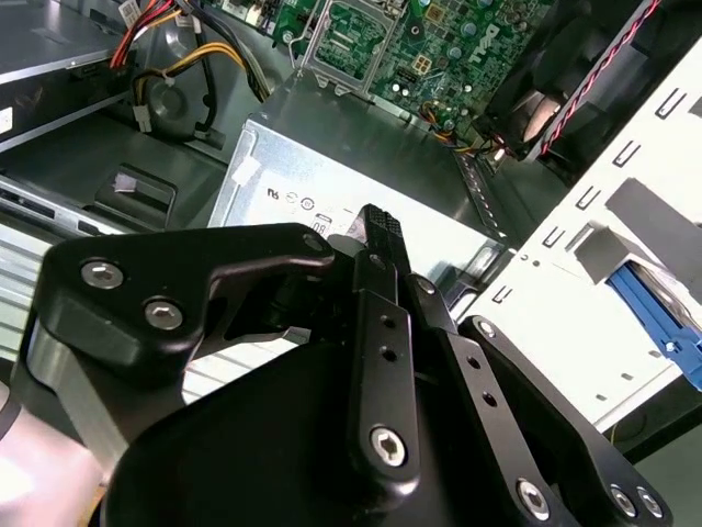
Which is further off, the surface at (64, 402) or the surface at (495, 63)? -> The surface at (495, 63).
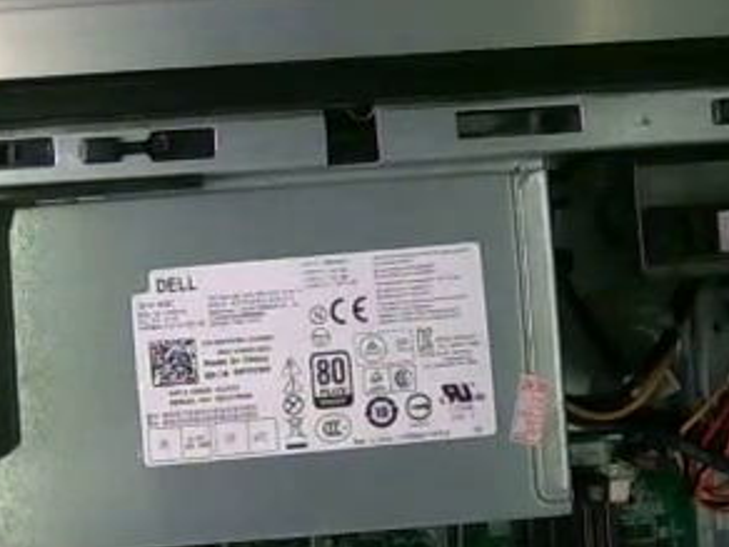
Which is further off, the surface at (685, 266) or the surface at (485, 36)? -> The surface at (485, 36).
